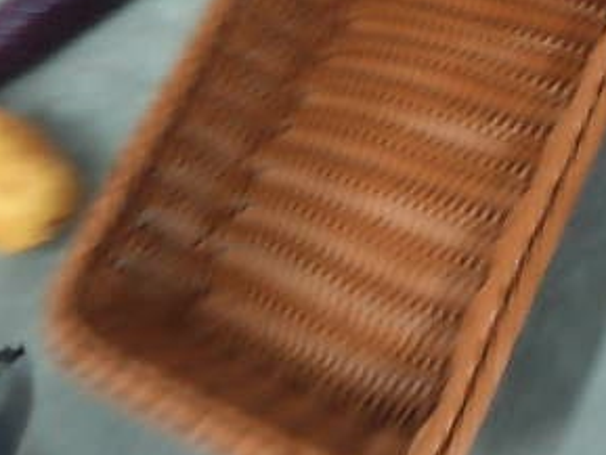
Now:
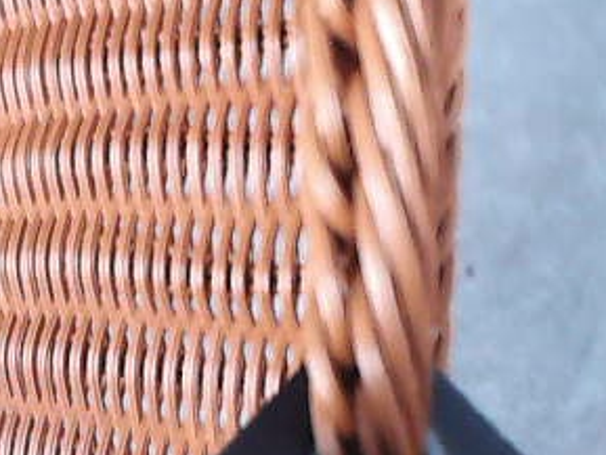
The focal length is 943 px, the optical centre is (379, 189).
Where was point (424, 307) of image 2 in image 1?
moved
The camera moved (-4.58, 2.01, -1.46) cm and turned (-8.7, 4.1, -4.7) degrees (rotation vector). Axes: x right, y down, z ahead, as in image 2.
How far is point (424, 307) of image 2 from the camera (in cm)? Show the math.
Same point in image 1: it moved, so can't triangulate
Depth by eye: about 9.7 cm
